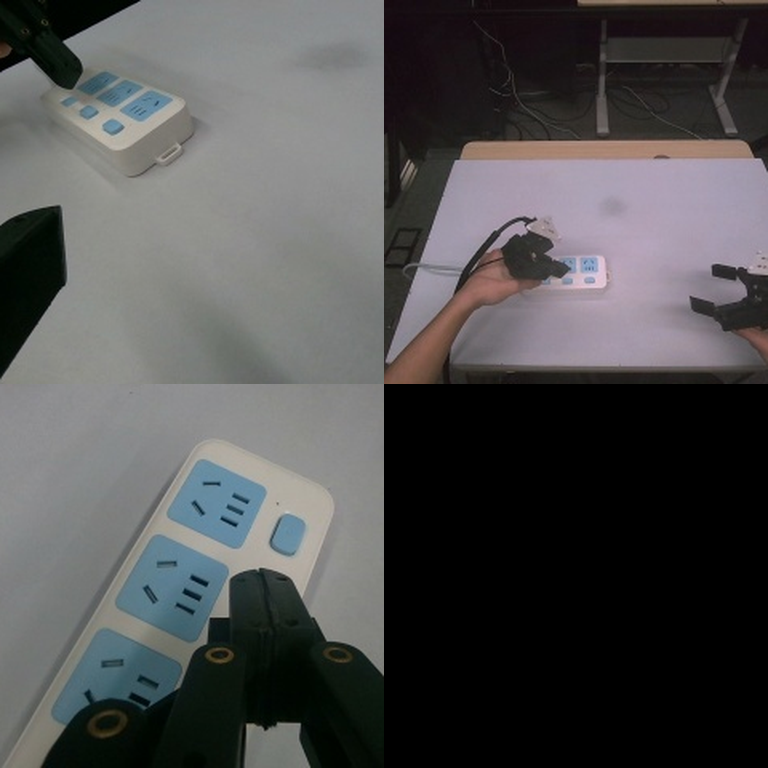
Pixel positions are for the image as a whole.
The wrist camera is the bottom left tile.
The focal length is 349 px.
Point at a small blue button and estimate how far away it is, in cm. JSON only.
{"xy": [288, 533], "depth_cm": 14.9}
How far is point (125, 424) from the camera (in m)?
0.19
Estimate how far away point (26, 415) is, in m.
0.18
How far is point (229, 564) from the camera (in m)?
0.14
